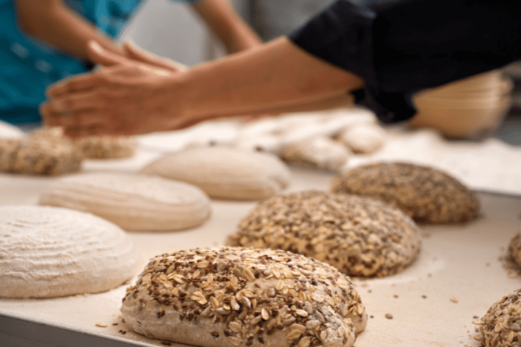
Which one is less deep in the scene, the oat-topped loaf at pixel (333, 231) or the wicker proofing basket at pixel (464, 105)?
The oat-topped loaf.

Which one is less deep in the scene, pixel (507, 278) or pixel (39, 12)?
Pixel (507, 278).

Which one is less deep in the scene, pixel (462, 284) or pixel (407, 193)?
Pixel (462, 284).

